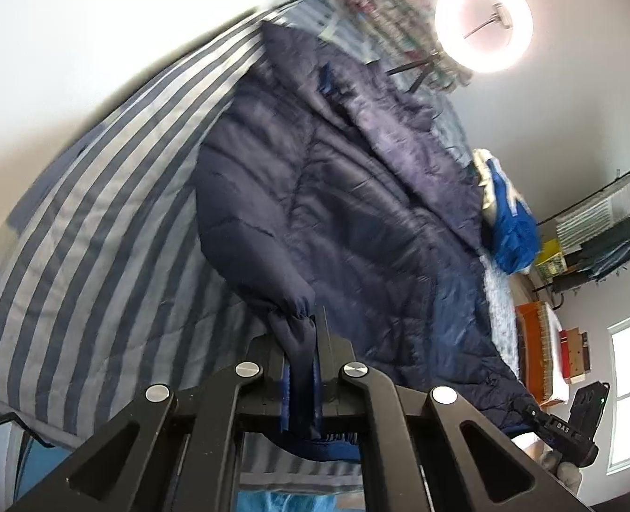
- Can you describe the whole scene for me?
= The view is tilted and looks over a bed with grey, white and blue striped bedding, where a dark puffy garment is pinched by a black gripper in the foreground. A lit ring-shaped lamp stands beyond the bed. On the right, clothes hang from a rail near a bright window, and there is another black device by the garment's edge.
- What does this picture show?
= A black gripper is holding part of a dark navy quilted jacket that is spread over striped bedding.
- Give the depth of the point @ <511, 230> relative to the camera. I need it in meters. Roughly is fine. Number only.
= 0.65
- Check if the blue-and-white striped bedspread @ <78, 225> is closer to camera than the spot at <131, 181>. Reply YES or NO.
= YES
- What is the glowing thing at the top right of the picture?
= A ring light
